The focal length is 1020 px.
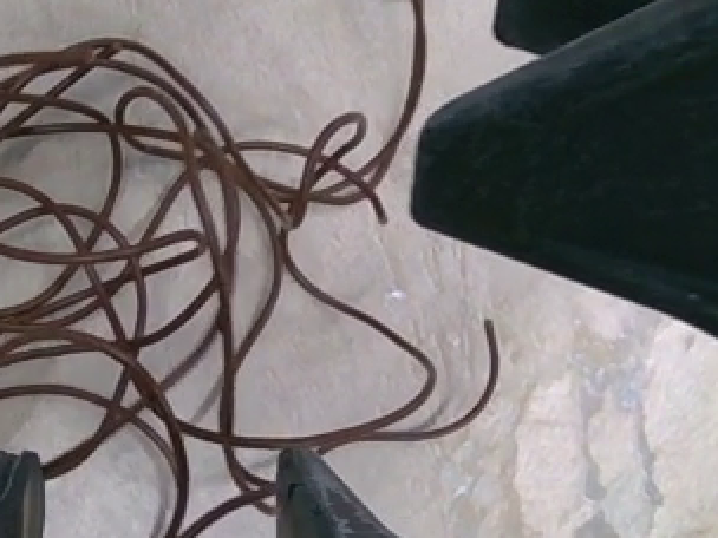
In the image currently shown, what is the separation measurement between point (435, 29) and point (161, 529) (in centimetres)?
13.2

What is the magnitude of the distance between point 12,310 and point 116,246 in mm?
25

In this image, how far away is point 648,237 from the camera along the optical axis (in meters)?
0.10

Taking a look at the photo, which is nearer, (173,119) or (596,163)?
(596,163)

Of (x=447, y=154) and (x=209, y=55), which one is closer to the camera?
(x=447, y=154)

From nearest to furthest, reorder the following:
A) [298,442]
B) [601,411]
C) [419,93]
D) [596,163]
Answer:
[596,163] < [298,442] < [419,93] < [601,411]

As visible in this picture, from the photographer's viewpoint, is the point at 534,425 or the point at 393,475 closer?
the point at 393,475

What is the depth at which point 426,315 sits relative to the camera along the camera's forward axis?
0.792 feet

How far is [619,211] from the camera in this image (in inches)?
3.79

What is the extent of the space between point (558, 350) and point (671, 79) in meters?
0.18

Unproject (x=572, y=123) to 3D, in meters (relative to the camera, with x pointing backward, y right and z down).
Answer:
(-0.092, 0.018, -0.013)

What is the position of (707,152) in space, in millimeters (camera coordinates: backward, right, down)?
(-90, 28, -10)

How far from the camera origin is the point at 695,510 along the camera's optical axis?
0.939 ft

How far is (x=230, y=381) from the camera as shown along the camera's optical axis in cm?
21.2

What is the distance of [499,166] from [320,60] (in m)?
0.14

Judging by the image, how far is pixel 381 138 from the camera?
0.778ft

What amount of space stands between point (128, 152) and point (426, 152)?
0.381 feet

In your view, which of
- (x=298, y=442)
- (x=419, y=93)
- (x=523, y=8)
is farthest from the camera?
(x=419, y=93)

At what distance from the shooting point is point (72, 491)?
19.3 cm

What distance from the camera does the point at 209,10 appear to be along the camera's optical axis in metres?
0.21

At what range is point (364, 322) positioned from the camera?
232 millimetres

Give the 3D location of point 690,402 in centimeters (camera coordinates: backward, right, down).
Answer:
(-28.7, 8.8, 3.6)
